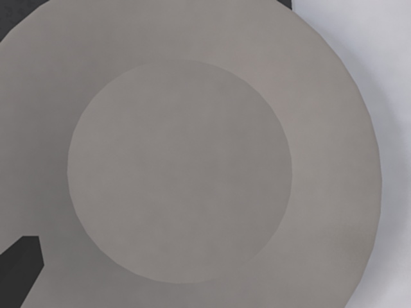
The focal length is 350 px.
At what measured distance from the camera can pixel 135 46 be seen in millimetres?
186

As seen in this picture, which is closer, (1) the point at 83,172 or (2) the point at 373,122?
(1) the point at 83,172

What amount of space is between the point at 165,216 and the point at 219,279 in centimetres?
4.2

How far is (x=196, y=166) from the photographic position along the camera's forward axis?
0.18 metres

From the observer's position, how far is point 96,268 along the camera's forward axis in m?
0.16

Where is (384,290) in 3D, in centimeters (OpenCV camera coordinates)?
(10.2, 7.8, 19.8)

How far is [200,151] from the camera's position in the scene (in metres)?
0.19

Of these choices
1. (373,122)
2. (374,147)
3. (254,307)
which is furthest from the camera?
(373,122)

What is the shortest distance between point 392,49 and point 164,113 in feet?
0.52

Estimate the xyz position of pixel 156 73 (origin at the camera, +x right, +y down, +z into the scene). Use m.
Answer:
(-0.027, -0.043, 0.189)

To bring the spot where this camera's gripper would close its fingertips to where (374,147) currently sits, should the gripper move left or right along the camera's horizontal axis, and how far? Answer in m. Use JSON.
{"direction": "right", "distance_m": 0.083}

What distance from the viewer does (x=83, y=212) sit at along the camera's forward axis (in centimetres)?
16.9

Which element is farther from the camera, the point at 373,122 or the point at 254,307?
the point at 373,122

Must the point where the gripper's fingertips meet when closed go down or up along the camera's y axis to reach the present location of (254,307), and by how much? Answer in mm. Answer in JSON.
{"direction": "down", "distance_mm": 50}

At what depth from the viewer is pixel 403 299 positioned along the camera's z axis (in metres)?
0.20

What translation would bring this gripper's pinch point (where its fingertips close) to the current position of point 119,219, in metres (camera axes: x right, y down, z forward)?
(-0.051, 0.008, 0.086)

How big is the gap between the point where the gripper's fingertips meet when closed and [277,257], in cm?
10.3

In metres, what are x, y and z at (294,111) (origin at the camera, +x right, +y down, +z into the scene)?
(0.050, -0.024, 0.197)

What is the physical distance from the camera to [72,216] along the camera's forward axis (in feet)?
0.55

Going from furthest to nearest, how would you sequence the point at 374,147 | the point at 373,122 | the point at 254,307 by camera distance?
1. the point at 373,122
2. the point at 374,147
3. the point at 254,307

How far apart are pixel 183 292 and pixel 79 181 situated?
7.4 cm

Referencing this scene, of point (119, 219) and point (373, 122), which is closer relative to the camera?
point (119, 219)

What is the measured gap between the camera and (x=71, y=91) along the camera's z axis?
17.5 cm

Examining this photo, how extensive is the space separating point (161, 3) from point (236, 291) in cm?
15.4

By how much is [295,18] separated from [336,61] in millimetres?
33

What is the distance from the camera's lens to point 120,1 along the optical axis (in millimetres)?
180

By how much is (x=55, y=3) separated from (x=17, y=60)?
0.03 meters
